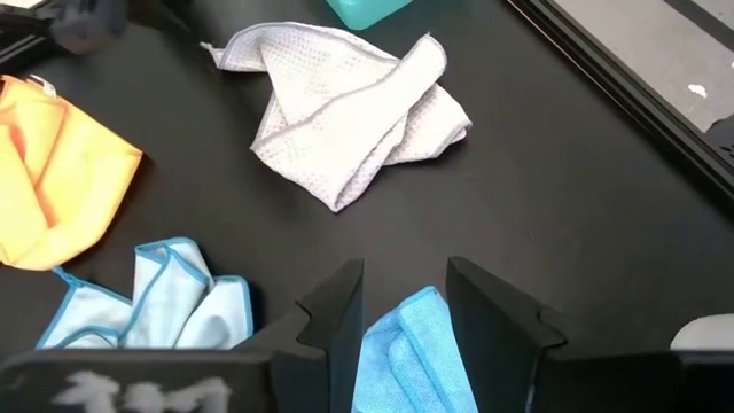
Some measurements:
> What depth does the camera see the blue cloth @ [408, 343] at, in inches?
11.8in.
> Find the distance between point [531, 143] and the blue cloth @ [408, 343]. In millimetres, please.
229mm
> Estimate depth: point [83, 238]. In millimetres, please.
Looks like 383mm.
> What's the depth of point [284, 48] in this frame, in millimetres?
The camera is 419mm from point [284, 48].
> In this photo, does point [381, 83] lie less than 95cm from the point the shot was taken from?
Yes.
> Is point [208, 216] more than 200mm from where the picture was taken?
Yes.
